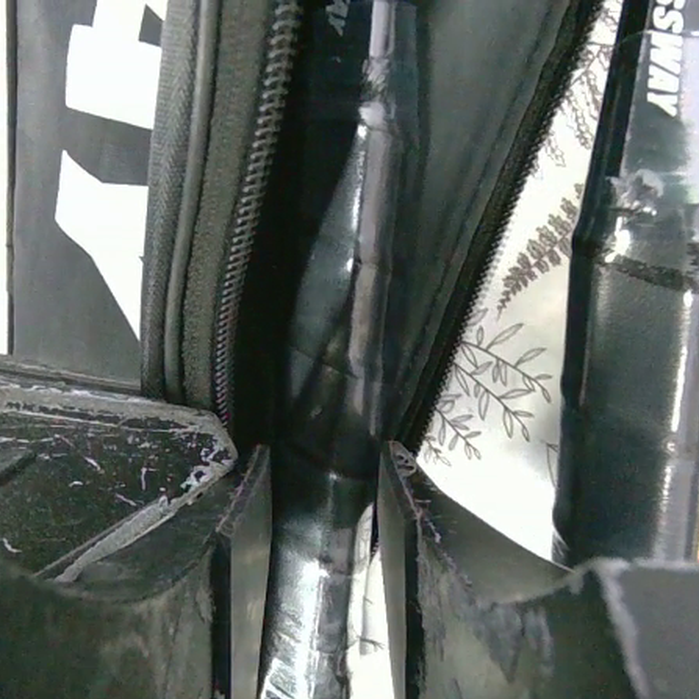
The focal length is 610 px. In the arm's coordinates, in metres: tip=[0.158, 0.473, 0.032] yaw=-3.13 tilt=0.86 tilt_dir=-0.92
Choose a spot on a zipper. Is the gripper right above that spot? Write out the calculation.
Zipper: at (282, 39)
Where the gripper would land: (355, 445)
Error right in the image ~ 0.022 m (measured in the arm's xy plane; from this camera angle, the point appears left of the landing spot)
Error up in the image ~ 0.081 m
Image right, in the arm's axes = (cos(yaw), sin(yaw)) = (cos(-3.13), sin(-3.13)) = (-1.000, -0.012)
Image up, in the arm's axes = (-sin(yaw), cos(yaw)) = (0.012, -1.000)
Move = error right * image right + error up * image up = 0.022 * (-1.000, -0.012) + 0.081 * (0.012, -1.000) = (-0.021, -0.081) m
New position = tip + move = (0.158, 0.473) + (-0.021, -0.081) = (0.137, 0.392) m
Distance to move = sqrt((-0.021)**2 + (-0.081)**2) = 0.084 m
Lined up (within 0.02 m)? 0.084 >= 0.02, so no
